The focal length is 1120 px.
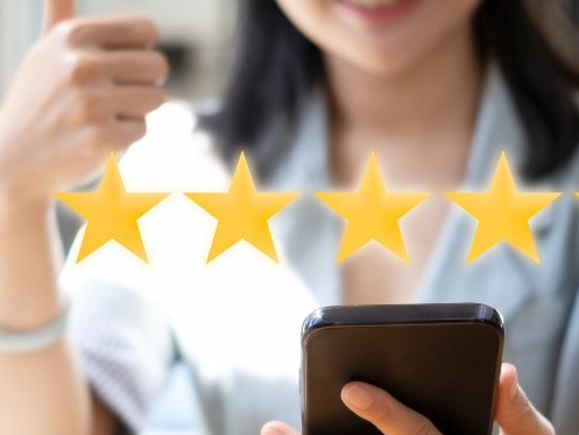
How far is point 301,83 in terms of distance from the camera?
1.29m

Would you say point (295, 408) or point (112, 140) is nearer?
point (112, 140)

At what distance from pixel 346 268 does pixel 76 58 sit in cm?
45

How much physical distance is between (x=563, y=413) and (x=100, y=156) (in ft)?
1.80

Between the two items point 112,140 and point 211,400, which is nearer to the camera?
point 112,140

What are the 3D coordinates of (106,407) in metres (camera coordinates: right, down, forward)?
(-0.19, 0.19, 1.12)

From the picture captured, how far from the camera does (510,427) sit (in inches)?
25.2

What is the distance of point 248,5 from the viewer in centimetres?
130

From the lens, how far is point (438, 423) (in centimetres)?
61

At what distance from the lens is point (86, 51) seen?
0.84 meters

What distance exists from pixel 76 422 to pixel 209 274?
258 millimetres

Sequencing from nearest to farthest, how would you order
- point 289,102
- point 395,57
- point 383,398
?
point 383,398 → point 395,57 → point 289,102

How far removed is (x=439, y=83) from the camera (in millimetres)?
1260

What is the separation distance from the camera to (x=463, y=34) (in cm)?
126

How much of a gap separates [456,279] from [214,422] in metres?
0.30

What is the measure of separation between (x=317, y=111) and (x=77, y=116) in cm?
46

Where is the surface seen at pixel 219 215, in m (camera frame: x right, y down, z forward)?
(-0.04, 0.00, 0.67)

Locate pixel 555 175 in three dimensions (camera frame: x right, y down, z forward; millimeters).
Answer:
(269, -41, 1193)

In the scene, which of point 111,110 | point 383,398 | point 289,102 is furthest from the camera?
point 289,102

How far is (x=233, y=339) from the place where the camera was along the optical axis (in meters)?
1.17

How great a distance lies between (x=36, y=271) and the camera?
93 centimetres

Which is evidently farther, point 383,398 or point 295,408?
point 295,408

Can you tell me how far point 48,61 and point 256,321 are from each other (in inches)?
16.2
